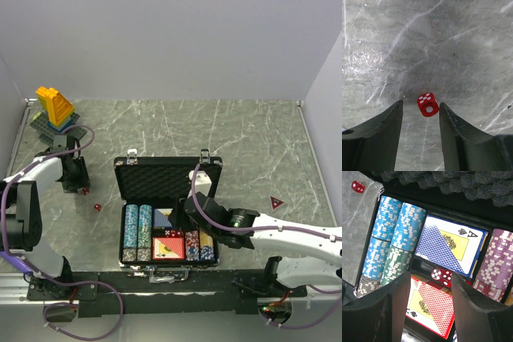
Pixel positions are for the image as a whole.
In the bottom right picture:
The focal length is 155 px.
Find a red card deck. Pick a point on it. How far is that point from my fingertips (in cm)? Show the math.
Where the fingertips would meet: pixel (430, 275), depth ~ 14.9 cm
Red card deck: pixel (433, 301), depth ~ 22.9 cm
Forward = object depth - fingertip depth = 22.9 - 14.9 = 8.0 cm
Right of the fingertips ~ 0.2 cm
Down from the fingertips ~ 4.9 cm
Total distance = sqrt(forward**2 + right**2 + down**2) = sqrt(8.0**2 + 0.2**2 + 4.9**2) = 9.4 cm
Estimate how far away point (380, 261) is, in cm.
25.9
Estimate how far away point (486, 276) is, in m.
0.187
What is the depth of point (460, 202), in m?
0.202
